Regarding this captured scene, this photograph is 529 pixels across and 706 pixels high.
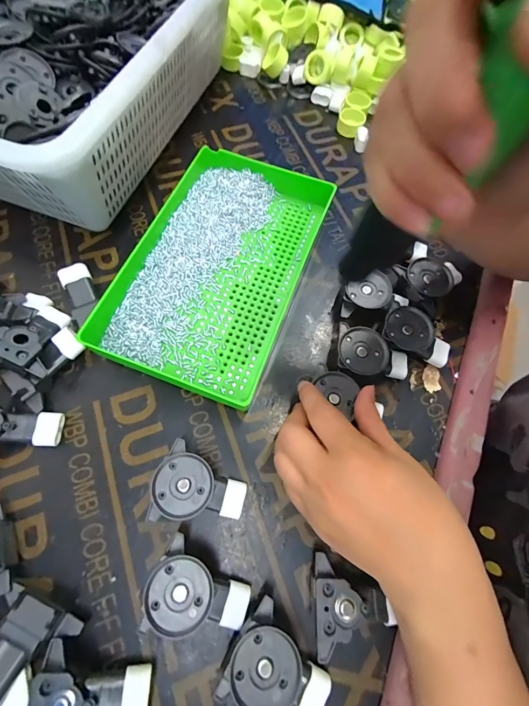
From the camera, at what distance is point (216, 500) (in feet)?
0.777

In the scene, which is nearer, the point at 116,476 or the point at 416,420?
the point at 116,476

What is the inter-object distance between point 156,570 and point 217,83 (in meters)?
0.562

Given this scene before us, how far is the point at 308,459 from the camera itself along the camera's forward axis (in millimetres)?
195

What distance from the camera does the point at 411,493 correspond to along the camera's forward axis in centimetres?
17.4

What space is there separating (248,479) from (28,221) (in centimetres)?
34.6

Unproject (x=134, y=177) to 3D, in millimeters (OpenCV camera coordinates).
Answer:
(-135, -184, 332)

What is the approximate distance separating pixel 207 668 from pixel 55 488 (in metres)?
0.166

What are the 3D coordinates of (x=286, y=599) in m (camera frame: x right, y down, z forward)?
(0.015, 0.174, 0.225)

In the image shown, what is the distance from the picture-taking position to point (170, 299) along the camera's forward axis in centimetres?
29.1

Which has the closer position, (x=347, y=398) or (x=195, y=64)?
(x=347, y=398)

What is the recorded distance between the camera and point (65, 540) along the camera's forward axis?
0.233 meters

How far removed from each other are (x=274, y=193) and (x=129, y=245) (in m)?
0.164

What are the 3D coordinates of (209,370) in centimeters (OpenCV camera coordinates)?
(-4.7, 1.5, 27.2)

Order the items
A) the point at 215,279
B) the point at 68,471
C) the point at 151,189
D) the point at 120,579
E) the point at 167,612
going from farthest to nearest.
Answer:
the point at 151,189, the point at 215,279, the point at 68,471, the point at 120,579, the point at 167,612

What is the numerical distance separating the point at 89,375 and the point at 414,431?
11.30 inches

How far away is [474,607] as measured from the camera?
0.160 meters

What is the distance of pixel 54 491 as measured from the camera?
0.245 meters

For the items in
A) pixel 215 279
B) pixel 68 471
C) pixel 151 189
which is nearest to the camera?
pixel 68 471

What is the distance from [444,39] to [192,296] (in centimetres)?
24.0

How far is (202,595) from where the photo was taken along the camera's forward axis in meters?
0.203

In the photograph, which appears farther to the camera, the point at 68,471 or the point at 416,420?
the point at 416,420

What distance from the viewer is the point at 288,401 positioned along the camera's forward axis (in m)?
0.279
